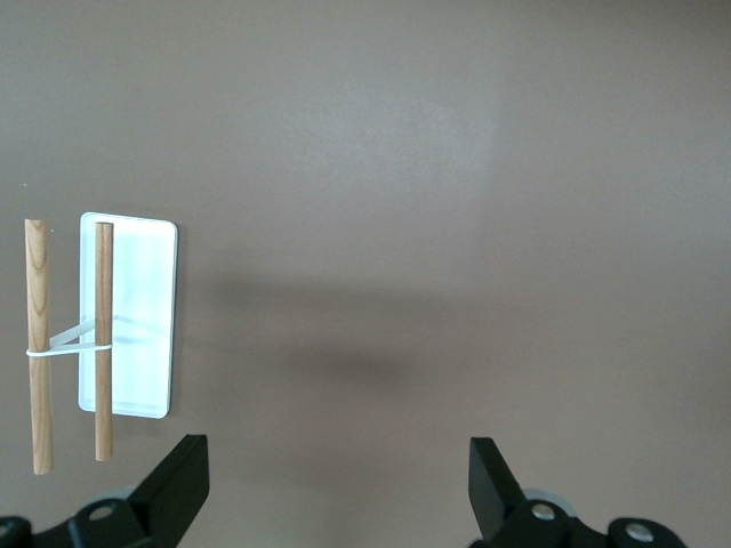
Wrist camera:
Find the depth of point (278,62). around 0.480 meters
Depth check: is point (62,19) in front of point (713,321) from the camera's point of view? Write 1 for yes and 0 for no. 1
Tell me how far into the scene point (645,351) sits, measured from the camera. around 0.551 meters
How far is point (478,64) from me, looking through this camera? around 0.483 meters
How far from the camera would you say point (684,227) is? around 0.522 meters
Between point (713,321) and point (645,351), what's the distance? around 0.089 meters
